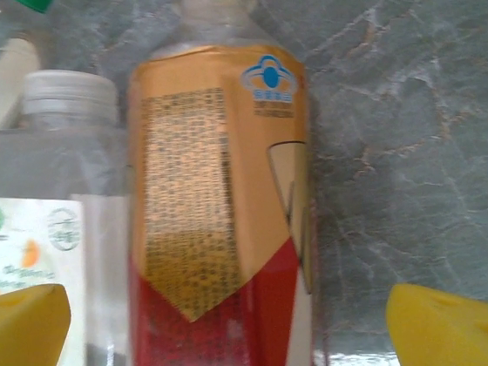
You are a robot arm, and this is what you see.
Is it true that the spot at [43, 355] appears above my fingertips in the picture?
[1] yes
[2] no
[2]
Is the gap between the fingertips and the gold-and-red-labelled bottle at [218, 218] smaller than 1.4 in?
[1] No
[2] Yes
[2]
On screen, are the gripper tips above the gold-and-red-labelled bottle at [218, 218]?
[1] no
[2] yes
[1]
